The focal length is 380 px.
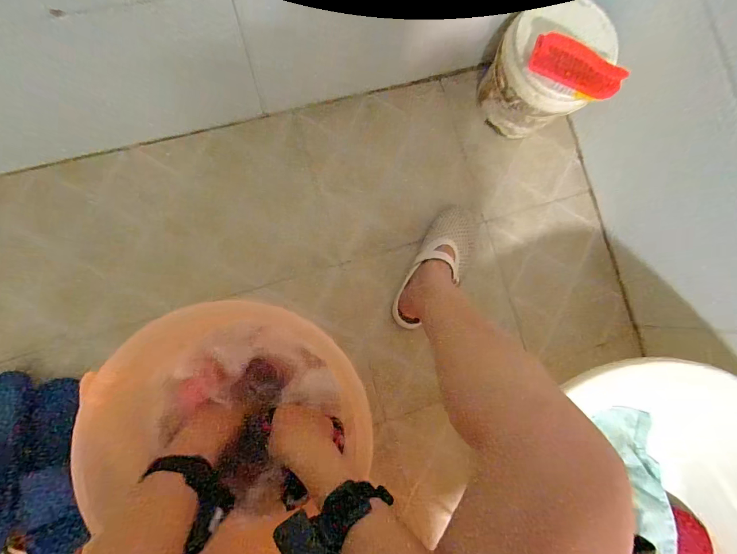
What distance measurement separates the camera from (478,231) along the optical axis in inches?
29.48

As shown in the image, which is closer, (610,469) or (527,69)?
(610,469)

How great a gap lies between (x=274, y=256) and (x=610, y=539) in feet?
1.980

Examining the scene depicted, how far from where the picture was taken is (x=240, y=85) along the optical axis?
65.5 cm

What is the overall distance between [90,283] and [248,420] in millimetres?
380

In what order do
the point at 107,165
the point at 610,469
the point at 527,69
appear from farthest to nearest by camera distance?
1. the point at 107,165
2. the point at 527,69
3. the point at 610,469

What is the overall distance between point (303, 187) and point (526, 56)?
42.6cm

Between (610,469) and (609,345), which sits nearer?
(610,469)

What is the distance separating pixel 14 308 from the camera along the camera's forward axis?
62.0cm

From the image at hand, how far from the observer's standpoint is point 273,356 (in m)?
0.579

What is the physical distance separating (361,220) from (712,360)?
0.674 m

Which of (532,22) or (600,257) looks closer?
(532,22)

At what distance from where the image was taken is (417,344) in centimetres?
70.4

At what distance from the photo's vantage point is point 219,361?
0.553 m

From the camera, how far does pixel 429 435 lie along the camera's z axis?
0.668 meters

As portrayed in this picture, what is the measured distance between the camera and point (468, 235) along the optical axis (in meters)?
0.737

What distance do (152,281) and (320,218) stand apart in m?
0.324

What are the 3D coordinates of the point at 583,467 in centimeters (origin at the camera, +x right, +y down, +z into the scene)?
(19.8, 17.5, 35.2)

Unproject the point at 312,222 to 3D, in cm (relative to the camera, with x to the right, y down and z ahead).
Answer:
(-10.5, -10.2, 71.7)

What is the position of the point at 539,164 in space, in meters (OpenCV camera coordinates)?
(0.352, -0.232, 0.785)

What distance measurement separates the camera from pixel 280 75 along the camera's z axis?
2.216 feet

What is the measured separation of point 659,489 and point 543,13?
0.833 m

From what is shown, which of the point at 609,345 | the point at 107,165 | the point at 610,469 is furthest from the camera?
the point at 609,345
